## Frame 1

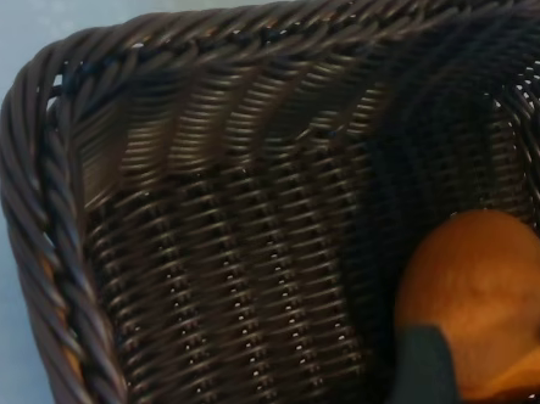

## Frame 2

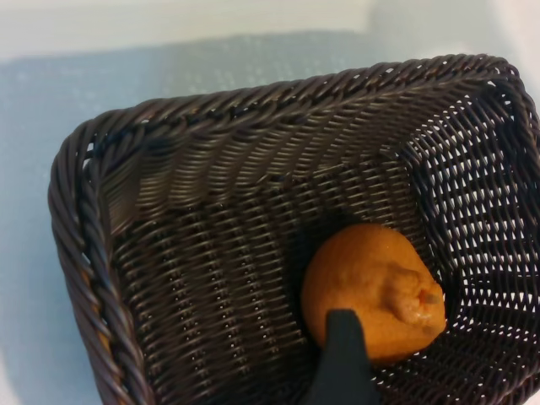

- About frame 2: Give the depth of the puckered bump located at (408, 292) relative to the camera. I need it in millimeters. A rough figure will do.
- 165 mm.
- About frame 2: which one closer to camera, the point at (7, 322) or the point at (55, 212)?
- The point at (55, 212).
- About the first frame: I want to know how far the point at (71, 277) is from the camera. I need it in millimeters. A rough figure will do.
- 113 mm.
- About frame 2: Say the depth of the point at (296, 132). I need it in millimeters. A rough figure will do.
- 157 mm.
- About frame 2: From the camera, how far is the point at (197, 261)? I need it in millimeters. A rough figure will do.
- 170 mm.
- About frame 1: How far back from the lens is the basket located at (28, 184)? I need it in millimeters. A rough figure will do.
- 110 mm.
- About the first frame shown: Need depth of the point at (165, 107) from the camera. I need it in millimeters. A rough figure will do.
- 143 mm.
